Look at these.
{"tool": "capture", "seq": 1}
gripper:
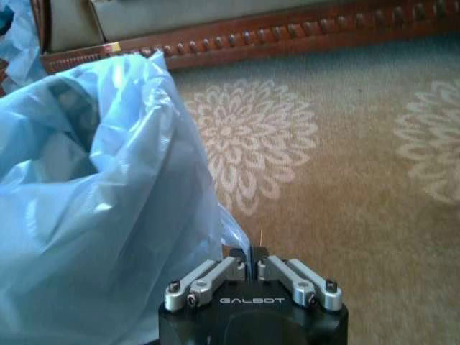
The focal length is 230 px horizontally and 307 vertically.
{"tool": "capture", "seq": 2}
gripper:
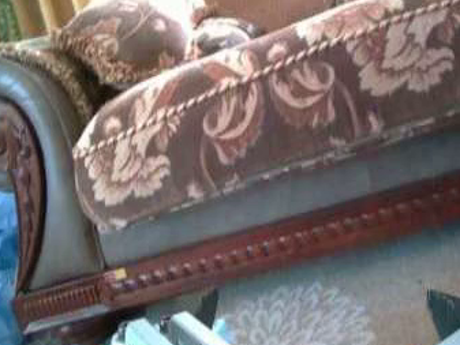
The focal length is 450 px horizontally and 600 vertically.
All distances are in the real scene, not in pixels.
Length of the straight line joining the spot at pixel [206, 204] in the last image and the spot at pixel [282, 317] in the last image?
267 millimeters
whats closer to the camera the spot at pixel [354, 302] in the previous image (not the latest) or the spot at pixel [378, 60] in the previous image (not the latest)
the spot at pixel [354, 302] in the previous image (not the latest)
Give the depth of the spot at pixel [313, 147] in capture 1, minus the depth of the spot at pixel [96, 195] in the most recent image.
-519 millimeters
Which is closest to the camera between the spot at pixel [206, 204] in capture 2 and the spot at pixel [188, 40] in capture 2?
the spot at pixel [206, 204] in capture 2
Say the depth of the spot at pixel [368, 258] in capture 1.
349 millimeters
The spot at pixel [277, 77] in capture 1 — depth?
732 millimeters
